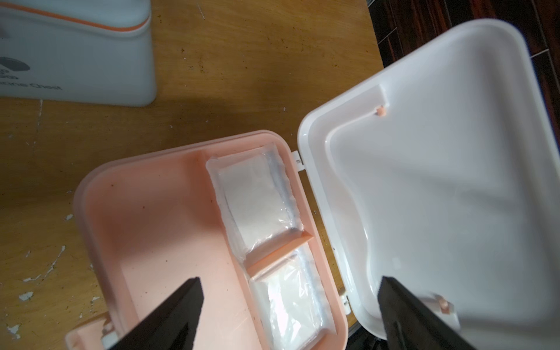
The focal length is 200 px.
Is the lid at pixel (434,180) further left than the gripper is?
No

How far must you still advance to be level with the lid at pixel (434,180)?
About 0.070 m.

